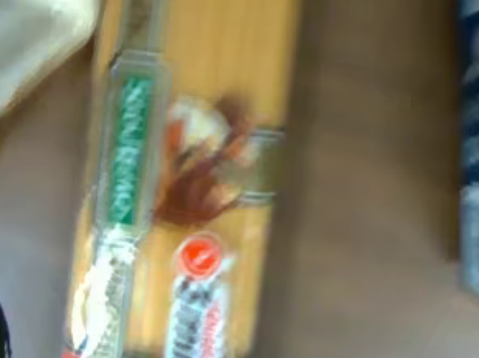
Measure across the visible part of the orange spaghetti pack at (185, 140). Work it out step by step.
Actual size ≈ 8.2 cm
Opposite edges: (90, 129), (279, 152)
Size in pixels = √((279 − 90)² + (152 − 129)²) = 190 px
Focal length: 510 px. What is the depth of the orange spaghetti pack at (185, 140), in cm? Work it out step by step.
Distance = focal length × actual size ÷ size in pixels = 510 × 8.2 ÷ 190 = 22.0 cm
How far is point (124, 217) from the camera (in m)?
0.21
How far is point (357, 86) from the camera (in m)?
0.24
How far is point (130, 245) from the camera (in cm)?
21.3
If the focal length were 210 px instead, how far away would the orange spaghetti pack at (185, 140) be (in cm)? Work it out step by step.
Distance = focal length × actual size ÷ size in pixels = 210 × 8.2 ÷ 190 = 9.1 cm
